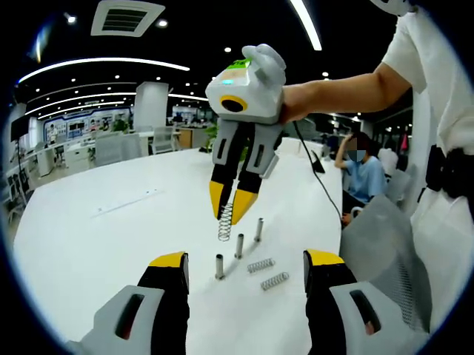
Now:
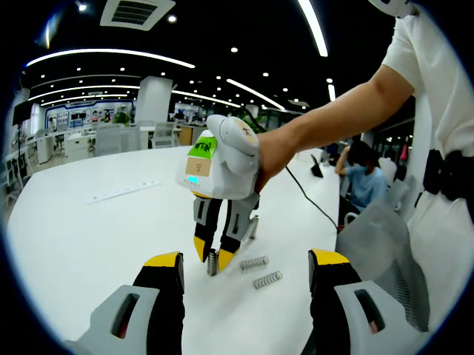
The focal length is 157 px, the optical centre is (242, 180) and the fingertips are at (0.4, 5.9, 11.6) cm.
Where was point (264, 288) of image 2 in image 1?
[272, 289]
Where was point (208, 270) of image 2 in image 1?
[216, 274]
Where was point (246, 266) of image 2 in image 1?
[253, 269]
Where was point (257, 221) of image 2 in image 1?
[262, 224]
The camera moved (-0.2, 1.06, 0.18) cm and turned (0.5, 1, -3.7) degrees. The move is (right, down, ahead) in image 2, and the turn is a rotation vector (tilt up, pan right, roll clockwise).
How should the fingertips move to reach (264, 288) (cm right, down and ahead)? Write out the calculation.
Match in image 1: (272, 289)
Lens distortion: too large to triangulate
Depth by eye ≈ 21.6 cm
Right of the camera ≈ 3.6 cm
Down from the camera ≈ 18.1 cm
From the fingertips = (right, down, depth) - fingertips = (3.6, 18.1, 21.6) - (0.4, 5.9, 11.6) = (3.2, 12.2, 10.0) cm
Would closing now pinch that exact spot? no
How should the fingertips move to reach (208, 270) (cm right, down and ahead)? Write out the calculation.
Match in image 1: (216, 274)
Lens distortion: too large to triangulate
Depth by eye ≈ 22.3 cm
Right of the camera ≈ -5.6 cm
Down from the camera ≈ 14.8 cm
From the fingertips = (right, down, depth) - fingertips = (-5.6, 14.8, 22.3) - (0.4, 5.9, 11.6) = (-6.0, 8.9, 10.7) cm
Would closing now pinch that exact spot? no
